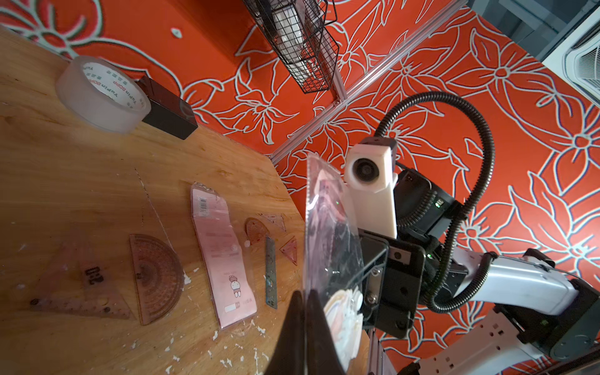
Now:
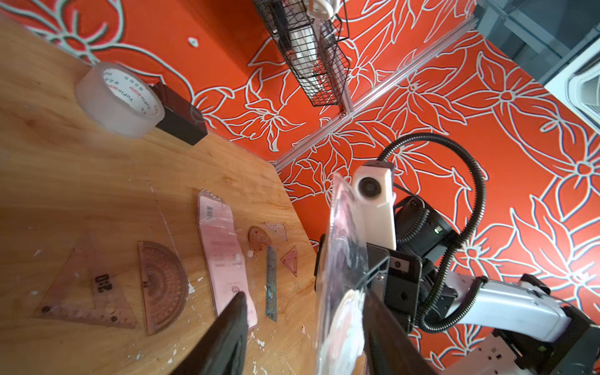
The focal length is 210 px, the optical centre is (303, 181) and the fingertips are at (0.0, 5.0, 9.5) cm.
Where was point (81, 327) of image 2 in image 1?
[73, 319]
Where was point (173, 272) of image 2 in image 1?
[168, 264]
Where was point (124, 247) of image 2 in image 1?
[114, 240]
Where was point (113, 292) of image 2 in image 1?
[104, 284]
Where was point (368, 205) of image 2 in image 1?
[364, 191]
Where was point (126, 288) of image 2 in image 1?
[118, 280]
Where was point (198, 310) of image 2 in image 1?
[195, 300]
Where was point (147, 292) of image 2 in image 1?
[141, 283]
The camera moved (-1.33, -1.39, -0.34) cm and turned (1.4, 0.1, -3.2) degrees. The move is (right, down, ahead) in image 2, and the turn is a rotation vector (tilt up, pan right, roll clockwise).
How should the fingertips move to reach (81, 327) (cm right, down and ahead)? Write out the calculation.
Match in image 1: (73, 319)
Lens distortion: small
With the camera's turn undone = (73, 319) rotated by (-1.4, -0.1, 3.2) degrees = (61, 313)
Disparity in x = 61 - 81 = -20 px
Pixels from centre = 61 - 303 = -242 px
Depth = (focal length * move right - pixels from centre * move ahead) / disparity = (210 * (-1.33) - (-242) * (-0.34)) / (-20) = (-279.3 - 82.28) / (-20) = -361.58 / (-20) = 18.1 cm
Right of the camera: about -19.2 cm
Down from the camera: about 11.8 cm
Offset = (right, down, depth) - fingertips = (-19.2, 11.8, 18.1) - (0.0, 5.0, 9.5) = (-19.2, 6.8, 8.6) cm
Would the fingertips close on that exact spot? no
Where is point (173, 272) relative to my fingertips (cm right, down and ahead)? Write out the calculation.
Match in image 1: (168, 264)
Lens distortion: small, but non-square pixels can throw off triangulation
Estimated depth: about 27.4 cm
Right of the camera: about -16.9 cm
Down from the camera: about 11.2 cm
Offset = (right, down, depth) - fingertips = (-16.9, 11.2, 27.4) - (0.0, 5.0, 9.5) = (-16.9, 6.2, 17.9) cm
Would the fingertips close on that exact spot? no
